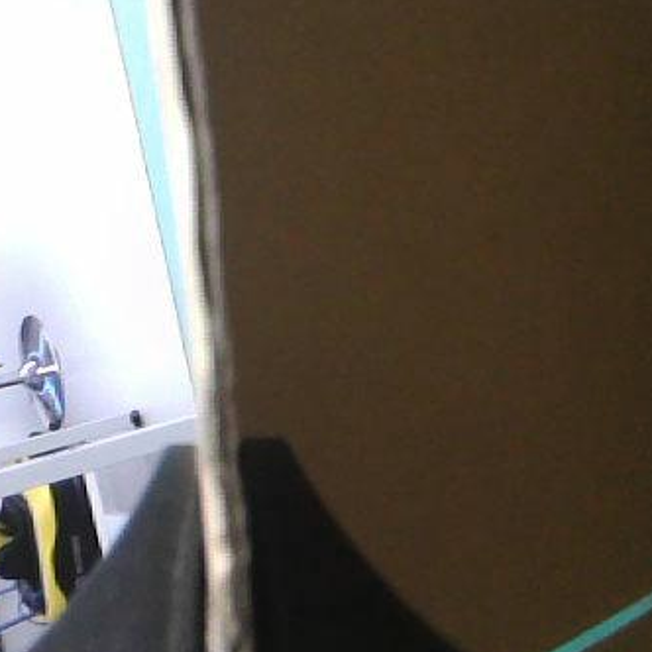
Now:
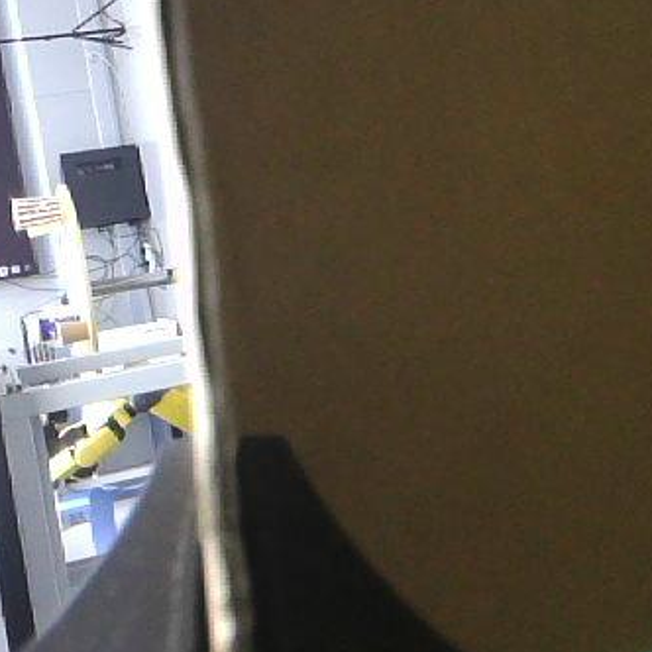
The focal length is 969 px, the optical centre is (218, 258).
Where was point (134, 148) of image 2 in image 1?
out of view
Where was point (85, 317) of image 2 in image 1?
out of view
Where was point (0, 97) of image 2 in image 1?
out of view
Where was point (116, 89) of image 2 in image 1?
out of view
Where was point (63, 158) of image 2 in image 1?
out of view
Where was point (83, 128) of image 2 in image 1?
out of view
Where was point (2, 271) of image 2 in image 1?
out of view
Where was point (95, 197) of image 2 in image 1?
out of view
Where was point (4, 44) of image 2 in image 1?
out of view
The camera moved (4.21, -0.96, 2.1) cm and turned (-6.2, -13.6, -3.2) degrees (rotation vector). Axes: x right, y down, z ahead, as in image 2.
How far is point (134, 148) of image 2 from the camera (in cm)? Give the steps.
In image 1: out of view, so can't triangulate
Estimated depth ≈ 588.2 cm
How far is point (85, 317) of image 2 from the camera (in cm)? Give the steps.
In image 1: out of view, so can't triangulate
Estimated depth ≈ 365.1 cm
